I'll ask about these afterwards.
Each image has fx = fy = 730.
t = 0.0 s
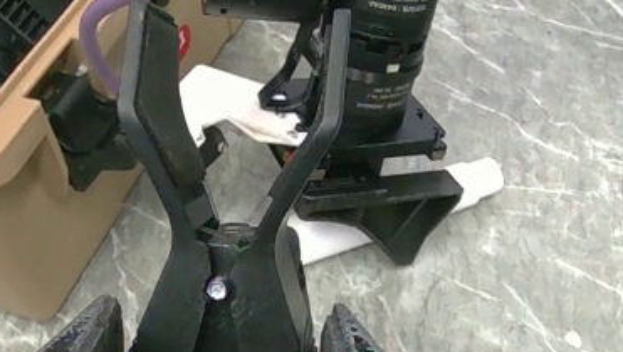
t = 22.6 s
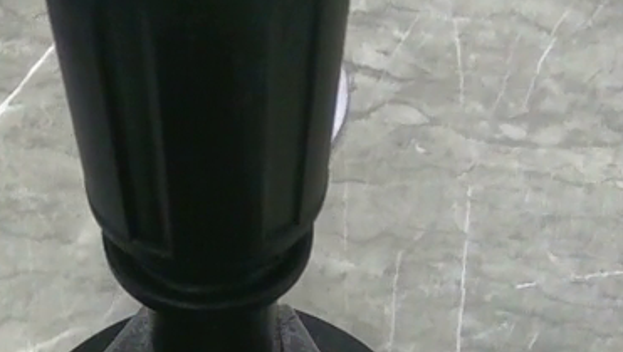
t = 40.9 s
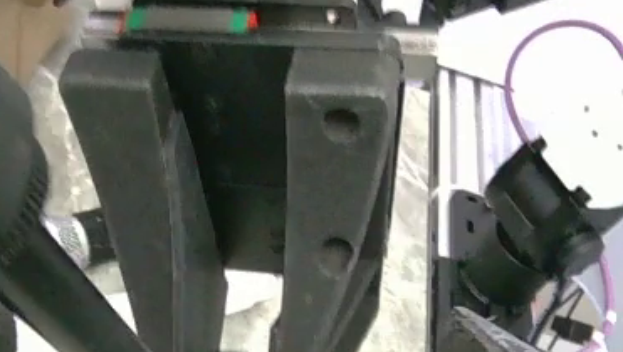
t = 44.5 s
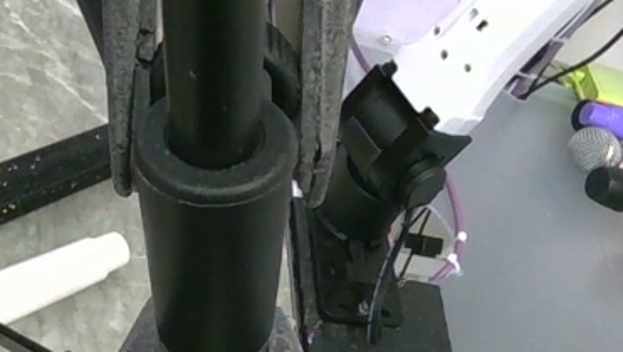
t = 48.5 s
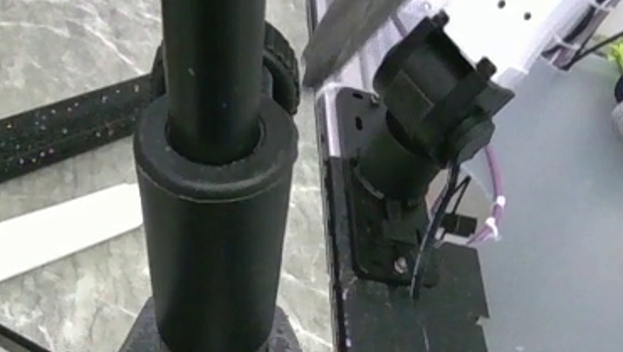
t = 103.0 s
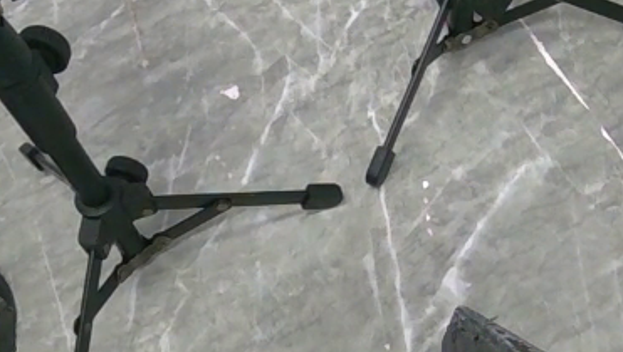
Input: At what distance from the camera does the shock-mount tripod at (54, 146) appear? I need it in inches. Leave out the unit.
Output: 11.8
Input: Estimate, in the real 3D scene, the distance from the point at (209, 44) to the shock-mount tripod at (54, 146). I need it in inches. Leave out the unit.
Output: 8.0
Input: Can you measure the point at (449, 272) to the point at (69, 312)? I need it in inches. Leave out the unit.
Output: 8.1
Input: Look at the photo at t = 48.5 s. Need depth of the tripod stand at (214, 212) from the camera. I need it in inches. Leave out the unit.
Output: 3.1
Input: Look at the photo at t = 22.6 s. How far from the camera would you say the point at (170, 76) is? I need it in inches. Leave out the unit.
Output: 2.7
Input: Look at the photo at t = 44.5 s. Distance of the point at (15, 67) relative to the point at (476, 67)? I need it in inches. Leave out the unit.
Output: 14.3
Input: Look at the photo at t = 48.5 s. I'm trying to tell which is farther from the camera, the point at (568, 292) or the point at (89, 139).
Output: point at (568, 292)
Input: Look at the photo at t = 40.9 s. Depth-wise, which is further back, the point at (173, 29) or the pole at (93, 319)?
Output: point at (173, 29)
